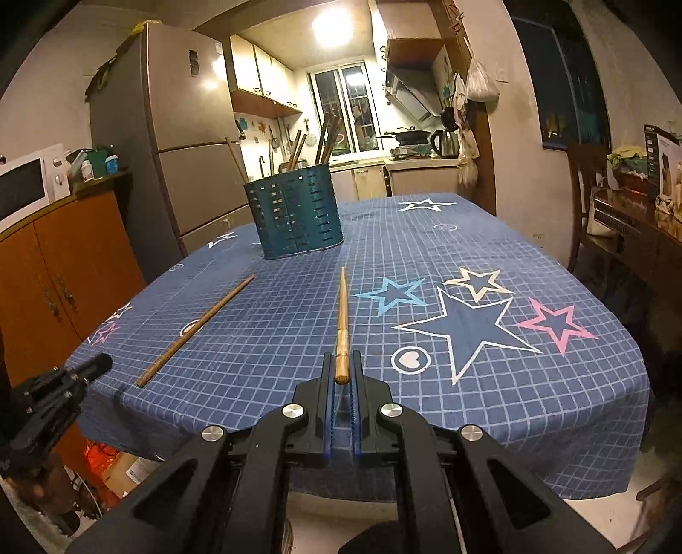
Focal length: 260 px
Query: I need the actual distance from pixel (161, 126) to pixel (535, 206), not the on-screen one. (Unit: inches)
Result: Approximately 74.1 inches
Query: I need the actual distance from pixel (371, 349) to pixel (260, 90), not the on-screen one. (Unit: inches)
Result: Approximately 99.5 inches
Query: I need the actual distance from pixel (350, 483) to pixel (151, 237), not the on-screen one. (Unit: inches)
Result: Approximately 45.8 inches
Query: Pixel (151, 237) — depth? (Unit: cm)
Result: Approximately 89.5 centimeters
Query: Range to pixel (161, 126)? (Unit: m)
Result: Approximately 0.677 meters
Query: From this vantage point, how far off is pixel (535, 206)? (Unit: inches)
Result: Approximately 45.4 inches
